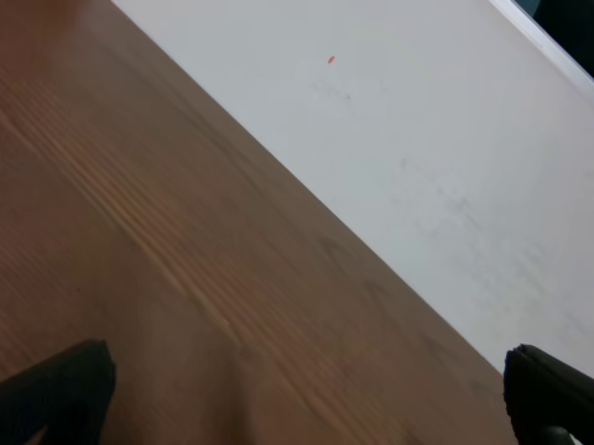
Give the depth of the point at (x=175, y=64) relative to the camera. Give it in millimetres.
638 millimetres.
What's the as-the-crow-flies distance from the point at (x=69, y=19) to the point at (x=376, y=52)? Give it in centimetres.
40.2 centimetres.
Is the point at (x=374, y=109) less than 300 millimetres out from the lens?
No.
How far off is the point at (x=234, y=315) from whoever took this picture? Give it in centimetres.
34.7 centimetres.
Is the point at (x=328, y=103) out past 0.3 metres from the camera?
Yes.
